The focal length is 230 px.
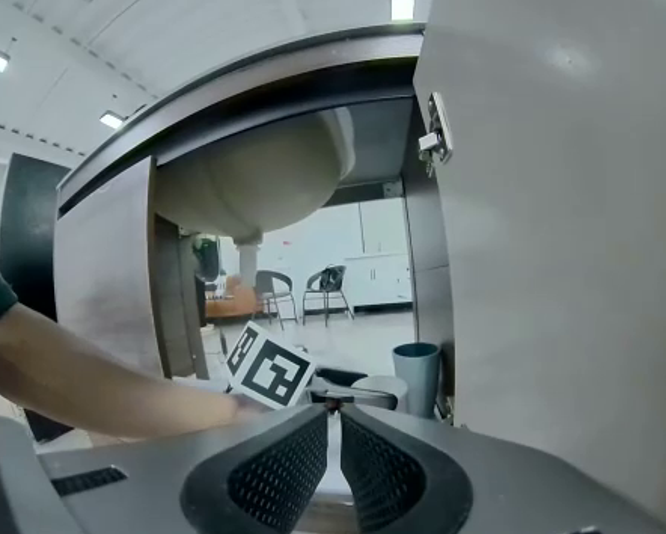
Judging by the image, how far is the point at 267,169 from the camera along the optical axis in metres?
0.370

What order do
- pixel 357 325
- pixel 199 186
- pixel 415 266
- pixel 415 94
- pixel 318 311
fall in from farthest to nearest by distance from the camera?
pixel 318 311
pixel 357 325
pixel 415 266
pixel 199 186
pixel 415 94

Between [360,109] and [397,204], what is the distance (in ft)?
10.593

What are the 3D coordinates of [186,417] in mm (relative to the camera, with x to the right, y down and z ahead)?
(-165, 162, 197)

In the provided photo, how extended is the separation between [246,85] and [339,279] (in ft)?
8.054

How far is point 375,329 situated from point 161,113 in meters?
2.066

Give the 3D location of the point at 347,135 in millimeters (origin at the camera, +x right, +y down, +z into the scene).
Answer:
(26, -246, 400)

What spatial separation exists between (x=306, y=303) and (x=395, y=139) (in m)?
3.048

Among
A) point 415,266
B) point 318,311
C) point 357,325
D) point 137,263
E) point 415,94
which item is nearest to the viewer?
point 415,94

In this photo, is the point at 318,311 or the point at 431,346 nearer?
the point at 431,346

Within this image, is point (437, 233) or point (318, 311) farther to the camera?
point (318, 311)

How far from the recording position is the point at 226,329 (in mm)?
2663

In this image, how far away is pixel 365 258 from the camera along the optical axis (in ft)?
9.108

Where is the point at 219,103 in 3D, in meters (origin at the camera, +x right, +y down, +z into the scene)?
(-0.138, -0.203, 0.237)

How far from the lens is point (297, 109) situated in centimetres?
24.0

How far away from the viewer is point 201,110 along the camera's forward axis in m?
0.241

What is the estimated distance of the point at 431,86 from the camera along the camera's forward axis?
16.9cm

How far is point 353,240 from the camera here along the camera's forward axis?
3334mm

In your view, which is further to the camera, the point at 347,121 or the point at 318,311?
the point at 318,311

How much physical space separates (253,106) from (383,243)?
10.551ft

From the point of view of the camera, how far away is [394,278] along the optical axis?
8.927ft

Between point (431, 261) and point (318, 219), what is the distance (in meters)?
3.148

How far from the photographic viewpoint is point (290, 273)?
128.25 inches
